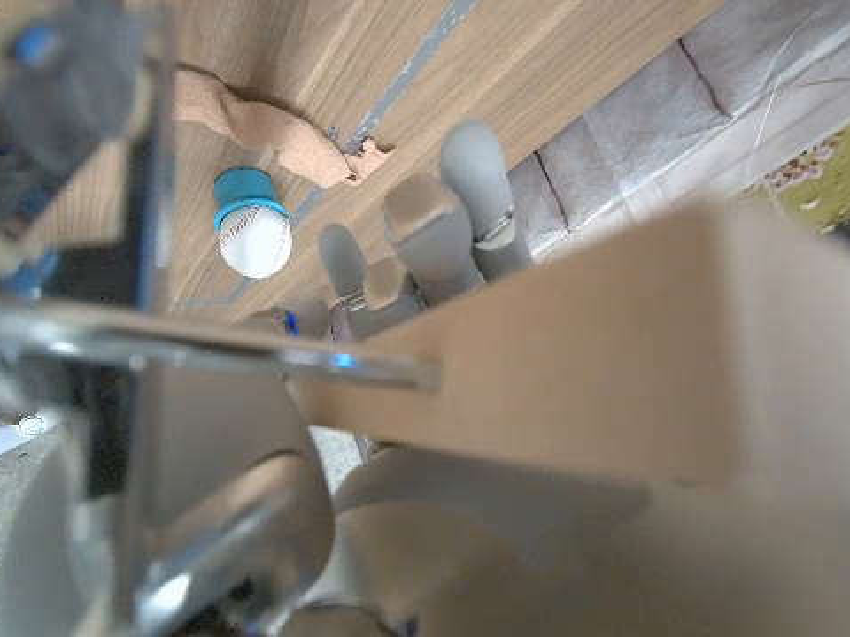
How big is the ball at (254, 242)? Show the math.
Real size ≈ 7.0 cm
Edges: (219, 246), (291, 238)
Apparent size = sqrt((291 - 219)^2 + (246 - 238)^2) = 72 px
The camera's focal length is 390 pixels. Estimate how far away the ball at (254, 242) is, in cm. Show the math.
Depth = focal length * real size / apparent size = 390 * 7.0 / 72 = 37.9 cm
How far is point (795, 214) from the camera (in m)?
0.36
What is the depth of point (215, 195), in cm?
41.6
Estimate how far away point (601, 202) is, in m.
0.50
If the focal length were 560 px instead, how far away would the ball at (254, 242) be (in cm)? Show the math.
Depth = focal length * real size / apparent size = 560 * 7.0 / 72 = 54.4 cm
